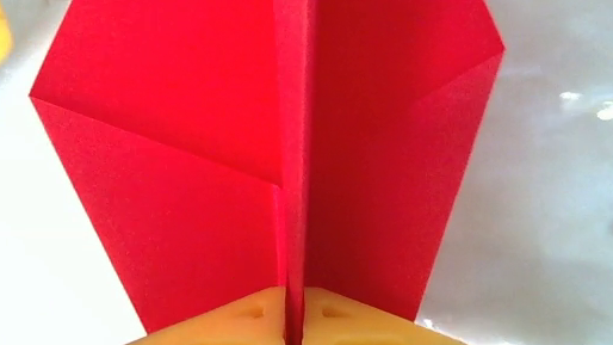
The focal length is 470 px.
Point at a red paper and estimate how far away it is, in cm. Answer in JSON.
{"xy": [270, 69], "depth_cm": 9.9}
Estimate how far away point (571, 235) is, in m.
0.101
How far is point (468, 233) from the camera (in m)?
0.108
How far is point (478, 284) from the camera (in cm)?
10.8
